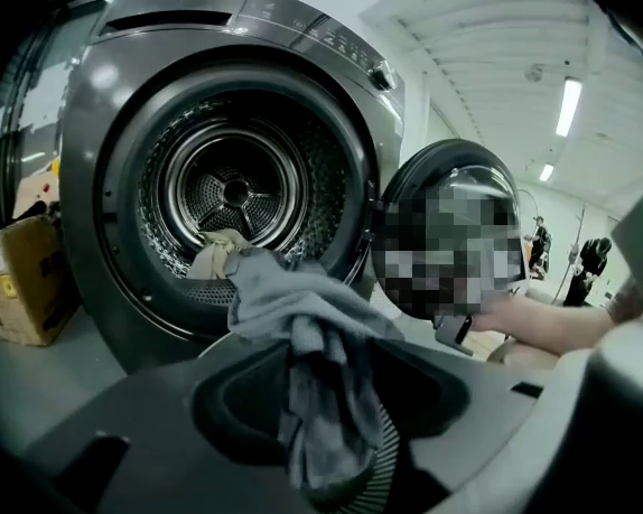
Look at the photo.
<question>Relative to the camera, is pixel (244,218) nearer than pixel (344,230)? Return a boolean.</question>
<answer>False</answer>
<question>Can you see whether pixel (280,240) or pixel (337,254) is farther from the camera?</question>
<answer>Pixel (280,240).</answer>
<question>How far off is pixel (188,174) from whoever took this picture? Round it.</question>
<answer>Around 48 centimetres.</answer>
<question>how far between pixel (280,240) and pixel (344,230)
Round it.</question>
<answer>Around 43 centimetres.</answer>
